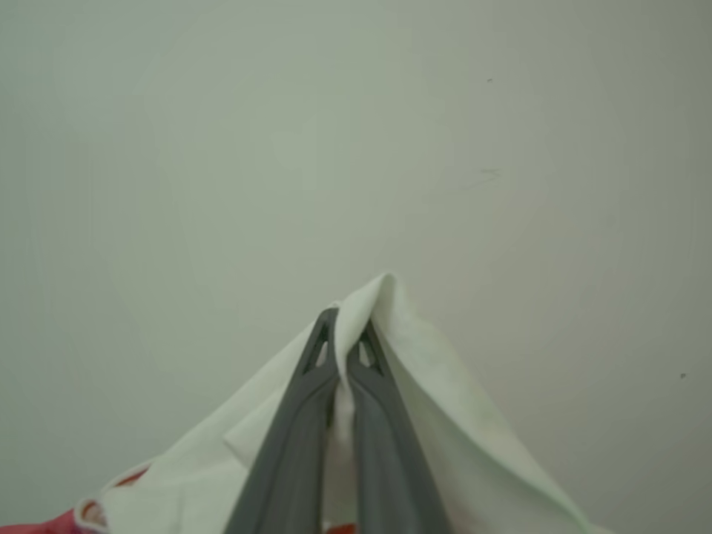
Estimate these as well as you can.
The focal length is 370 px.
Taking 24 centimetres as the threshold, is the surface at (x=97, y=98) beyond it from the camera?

Yep.

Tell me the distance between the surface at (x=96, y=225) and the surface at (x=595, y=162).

61.6 centimetres.

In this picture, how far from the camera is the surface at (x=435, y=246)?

42.1 centimetres.

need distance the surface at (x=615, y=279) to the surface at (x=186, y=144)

52.4 centimetres.

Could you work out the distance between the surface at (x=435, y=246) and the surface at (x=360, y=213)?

9.6 centimetres.

